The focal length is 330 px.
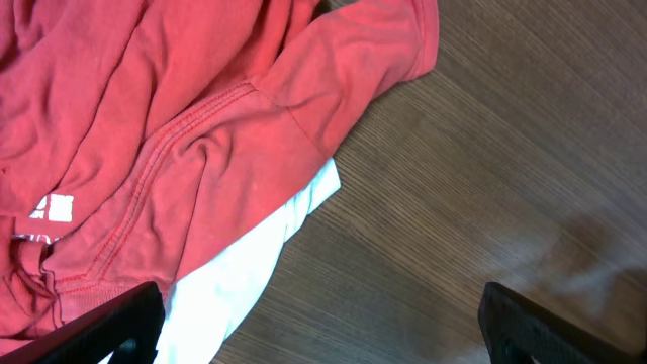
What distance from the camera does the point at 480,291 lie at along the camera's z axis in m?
0.261

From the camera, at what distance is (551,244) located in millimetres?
272

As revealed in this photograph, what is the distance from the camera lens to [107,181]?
0.571 feet

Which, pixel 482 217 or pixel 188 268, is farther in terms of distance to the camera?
pixel 482 217

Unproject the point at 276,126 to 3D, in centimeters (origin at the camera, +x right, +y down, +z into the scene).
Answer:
(-2.8, -3.3, 19.5)

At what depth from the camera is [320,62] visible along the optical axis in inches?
7.42

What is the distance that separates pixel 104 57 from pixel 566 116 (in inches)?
12.68

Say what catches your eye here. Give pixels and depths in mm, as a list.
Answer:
- red garment [152, 132]: 175 mm

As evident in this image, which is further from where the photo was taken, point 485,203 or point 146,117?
point 485,203

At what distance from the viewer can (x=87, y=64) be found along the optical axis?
16.3 cm

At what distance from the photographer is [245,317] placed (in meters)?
0.221

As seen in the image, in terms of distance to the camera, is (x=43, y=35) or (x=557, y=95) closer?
(x=43, y=35)

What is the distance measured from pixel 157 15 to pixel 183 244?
126mm

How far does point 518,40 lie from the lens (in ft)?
0.805

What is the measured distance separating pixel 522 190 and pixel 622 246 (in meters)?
0.124

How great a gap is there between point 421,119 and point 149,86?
17.3 cm

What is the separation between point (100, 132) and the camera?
168mm

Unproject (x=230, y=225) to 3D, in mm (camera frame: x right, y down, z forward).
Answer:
(-57, 27, 201)
